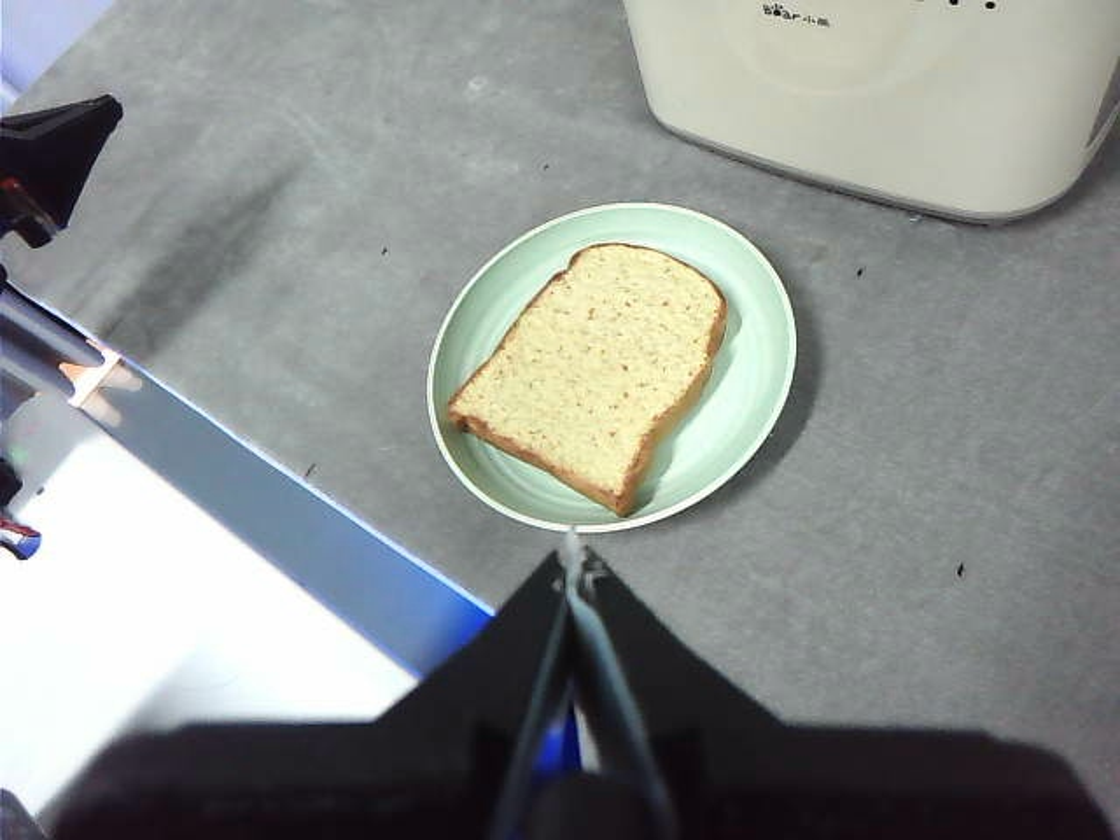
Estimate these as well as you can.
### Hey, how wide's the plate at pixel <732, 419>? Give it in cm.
20 centimetres wide.

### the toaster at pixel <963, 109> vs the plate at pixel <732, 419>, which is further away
The plate, it's more distant.

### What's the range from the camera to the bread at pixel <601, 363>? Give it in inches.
Roughly 16 inches.

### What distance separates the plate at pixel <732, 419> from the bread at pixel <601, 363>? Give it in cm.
Approximately 7 centimetres.

